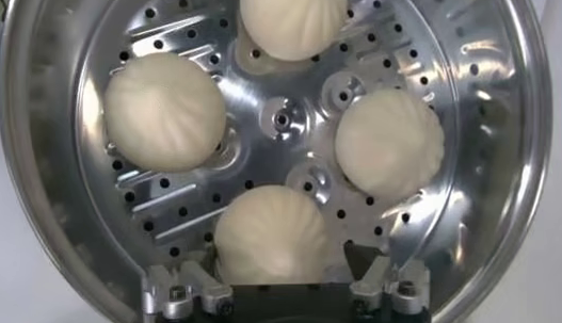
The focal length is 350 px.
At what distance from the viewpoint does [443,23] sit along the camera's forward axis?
0.873ft

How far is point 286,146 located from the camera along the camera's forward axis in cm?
25.7

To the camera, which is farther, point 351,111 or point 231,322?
point 351,111

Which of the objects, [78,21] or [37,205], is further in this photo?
[78,21]

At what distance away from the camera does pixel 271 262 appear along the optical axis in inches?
8.76

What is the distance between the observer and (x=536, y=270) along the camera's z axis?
443 millimetres

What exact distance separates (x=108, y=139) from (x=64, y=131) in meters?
0.03

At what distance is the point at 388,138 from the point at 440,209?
0.263ft

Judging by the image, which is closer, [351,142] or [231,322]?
[231,322]

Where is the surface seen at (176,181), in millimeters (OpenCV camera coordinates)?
(-72, 14, 241)

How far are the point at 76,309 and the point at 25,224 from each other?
0.338 feet

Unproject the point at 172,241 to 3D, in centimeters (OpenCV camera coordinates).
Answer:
(-7.6, 5.6, 24.0)

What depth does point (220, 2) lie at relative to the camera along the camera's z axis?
26.3cm

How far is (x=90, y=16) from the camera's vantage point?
0.23 m

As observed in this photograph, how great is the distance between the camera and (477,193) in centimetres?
24.3

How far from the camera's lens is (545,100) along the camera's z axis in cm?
21.5

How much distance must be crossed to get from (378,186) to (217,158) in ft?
0.37
